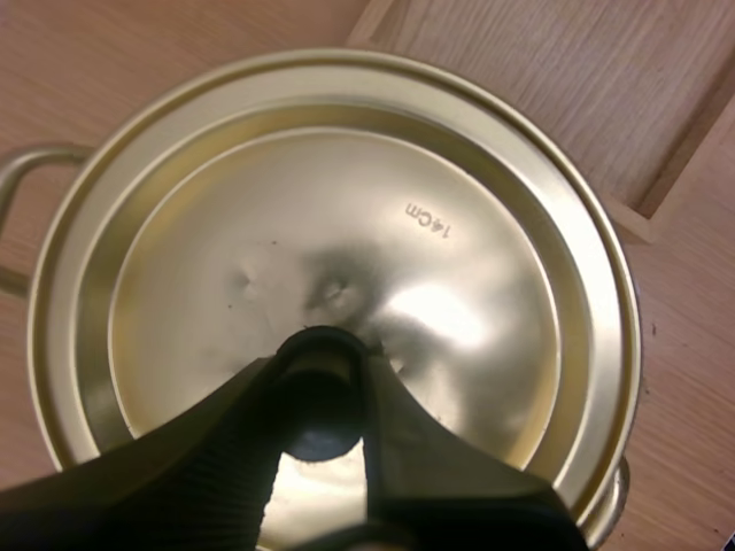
The range offset of the spot at (254, 46) beyond the small dark knob at (323, 419) is 10.0 centimetres.
Of the spot at (662, 137) and the spot at (299, 364), the one nearer the lens is the spot at (299, 364).
The distance separating the spot at (140, 91) and the spot at (631, 512) is roughly 32.8 centimetres.
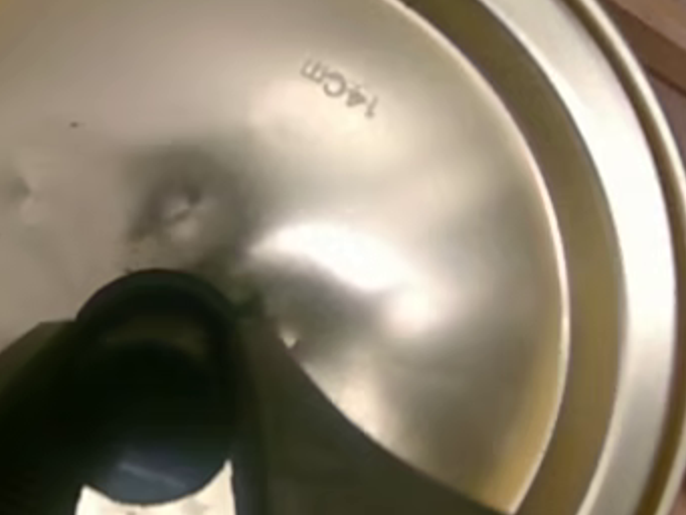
Of the spot at (256, 270) and the dark knob at (157, 399), the one nearer the lens is the dark knob at (157, 399).
The distance separating the dark knob at (157, 399) and the spot at (69, 186) is roughly 4.4 centimetres.
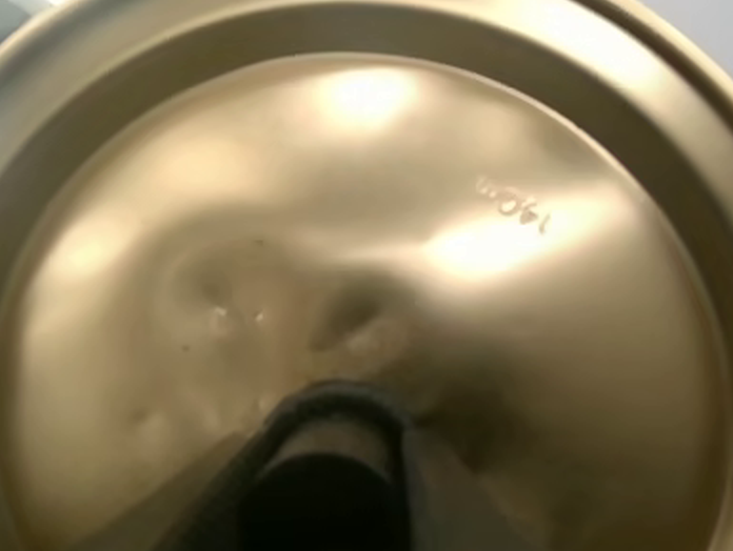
The distance separating the spot at (414, 286) and the spot at (587, 300) is roughly 3.6 centimetres.
